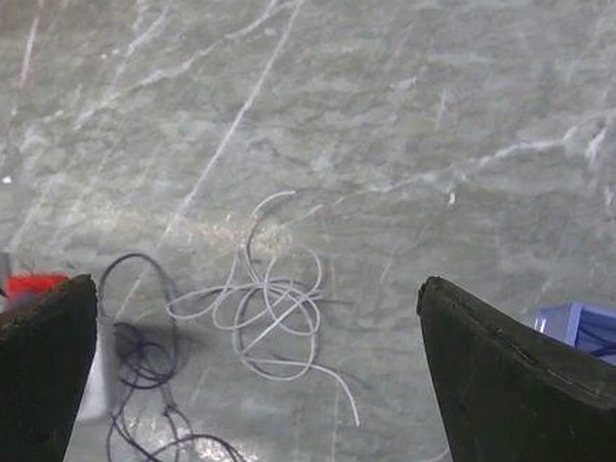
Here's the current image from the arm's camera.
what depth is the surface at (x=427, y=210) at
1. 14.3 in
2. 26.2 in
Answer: 1
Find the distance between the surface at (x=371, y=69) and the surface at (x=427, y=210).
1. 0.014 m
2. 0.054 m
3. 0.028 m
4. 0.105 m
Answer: 4
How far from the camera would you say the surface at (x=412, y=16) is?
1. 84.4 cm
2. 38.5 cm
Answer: 2
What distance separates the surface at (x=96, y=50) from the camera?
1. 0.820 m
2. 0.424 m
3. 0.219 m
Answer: 2
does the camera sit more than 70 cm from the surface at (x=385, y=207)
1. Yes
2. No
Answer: 2
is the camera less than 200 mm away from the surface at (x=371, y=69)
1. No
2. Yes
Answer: 1
